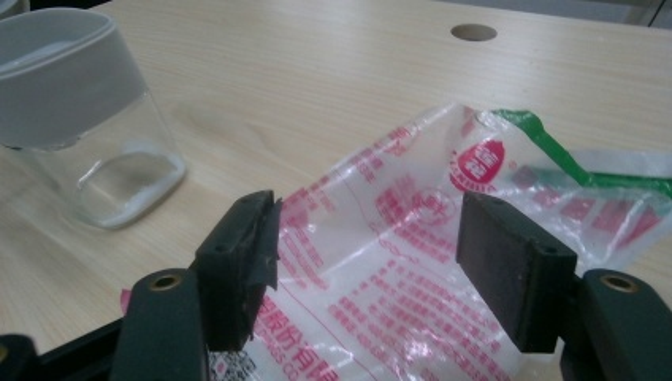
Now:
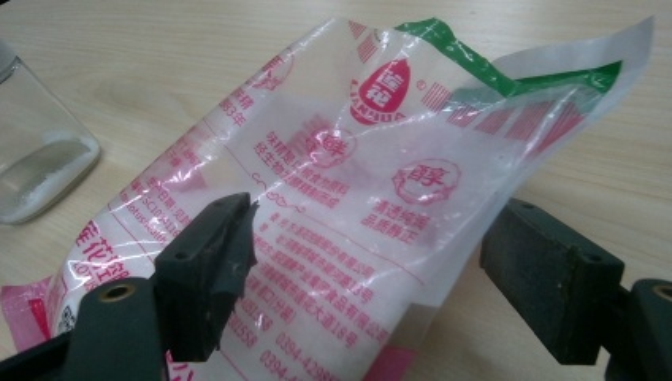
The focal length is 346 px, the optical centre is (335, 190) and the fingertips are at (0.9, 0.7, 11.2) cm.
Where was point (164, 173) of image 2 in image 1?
[301, 215]
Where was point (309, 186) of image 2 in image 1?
[418, 240]
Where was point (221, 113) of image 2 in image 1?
[354, 170]
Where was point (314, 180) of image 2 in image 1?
[421, 234]
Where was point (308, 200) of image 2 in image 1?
[419, 252]
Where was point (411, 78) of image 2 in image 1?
[504, 158]
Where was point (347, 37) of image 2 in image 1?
[460, 118]
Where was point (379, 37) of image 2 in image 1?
[477, 117]
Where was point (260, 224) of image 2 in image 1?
[379, 268]
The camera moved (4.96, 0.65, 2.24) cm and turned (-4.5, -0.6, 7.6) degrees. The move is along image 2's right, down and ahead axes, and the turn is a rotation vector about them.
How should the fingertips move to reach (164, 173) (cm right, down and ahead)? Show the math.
Same point in image 1: (301, 215)
Lens distortion: small
Without the rotation = (301, 215) rotated by (4.5, 0.6, -7.6) degrees = (307, 192)
Shift in x = 307 − 164 = 143 px
Pixels from centre = 307 − 335 = -28 px
Depth = (focal length × move right − pixels from centre × move ahead) ÷ shift = (346 × 4.96 − (-28) × 2.24) ÷ 143 = (1716.16 − (-62.72)) ÷ 143 = 1778.88 ÷ 143 = 12.4 cm
Right of the camera = (x − centre x) × depth ÷ focal length = (164 − 335) × 12.4 ÷ 346 = -6.1 cm
Down from the camera = (y − centre y) × depth ÷ focal length = (173 − 190) × 12.4 ÷ 346 = -0.6 cm
Offset = (right, down, depth) − fingertips = (-6.1, -0.6, 12.4) − (0.9, 0.7, 11.2) = (-7.0, -1.3, 1.2) cm
Would the fingertips close on that exact spot? no
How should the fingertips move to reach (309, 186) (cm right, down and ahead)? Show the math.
Same point in image 1: (418, 240)
Lens distortion: small
Without the rotation = (418, 240) rotated by (4.5, 0.6, -7.6) degrees = (425, 201)
Shift in x = 425 − 309 = 116 px
Pixels from centre = 425 − 335 = 90 px
Depth = (focal length × move right − pixels from centre × move ahead) ÷ shift = (346 × 4.96 − 90 × 2.24) ÷ 116 = (1716.16 − 201.6) ÷ 116 = 1514.56 ÷ 116 = 13.1 cm
Right of the camera = (x − centre x) × depth ÷ focal length = (309 − 335) × 13.1 ÷ 346 = -1.0 cm
Down from the camera = (y − centre y) × depth ÷ focal length = (186 − 190) × 13.1 ÷ 346 = -0.2 cm
Offset = (right, down, depth) − fingertips = (-1.0, -0.2, 13.1) − (0.9, 0.7, 11.2) = (-1.9, -0.9, 1.9) cm
Would the fingertips close on that exact spot? no
